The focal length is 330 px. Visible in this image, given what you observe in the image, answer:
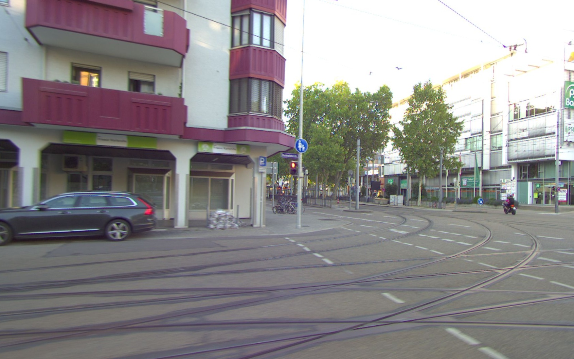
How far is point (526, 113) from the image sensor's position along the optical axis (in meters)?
52.6

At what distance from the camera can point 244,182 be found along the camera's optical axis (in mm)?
18494

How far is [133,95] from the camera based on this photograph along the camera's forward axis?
1154cm

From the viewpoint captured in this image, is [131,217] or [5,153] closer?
[131,217]

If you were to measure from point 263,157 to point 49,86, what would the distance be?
769 cm

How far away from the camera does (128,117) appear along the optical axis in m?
11.6

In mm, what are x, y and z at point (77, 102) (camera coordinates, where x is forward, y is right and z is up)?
(11032, -6744, 2376)

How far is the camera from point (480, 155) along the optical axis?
61.6 metres

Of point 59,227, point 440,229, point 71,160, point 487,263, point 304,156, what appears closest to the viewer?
point 487,263

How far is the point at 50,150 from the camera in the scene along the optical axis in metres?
15.2

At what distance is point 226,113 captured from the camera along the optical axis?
14.1 metres

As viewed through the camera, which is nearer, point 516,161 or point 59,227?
point 59,227

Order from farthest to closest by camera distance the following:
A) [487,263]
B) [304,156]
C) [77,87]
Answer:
[304,156]
[77,87]
[487,263]

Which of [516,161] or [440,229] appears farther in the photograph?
[516,161]

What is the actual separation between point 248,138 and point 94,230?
248 inches

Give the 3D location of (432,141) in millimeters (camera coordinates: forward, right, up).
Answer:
(42046, 18484, 4645)

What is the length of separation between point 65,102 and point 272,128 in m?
7.02

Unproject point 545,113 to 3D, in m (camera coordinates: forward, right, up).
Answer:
(49.48, 38.96, 9.62)

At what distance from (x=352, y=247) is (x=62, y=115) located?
985 cm

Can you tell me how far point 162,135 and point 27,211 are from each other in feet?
16.7

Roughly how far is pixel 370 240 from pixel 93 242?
809 cm

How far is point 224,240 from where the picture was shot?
981cm

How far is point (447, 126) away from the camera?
41.4 m
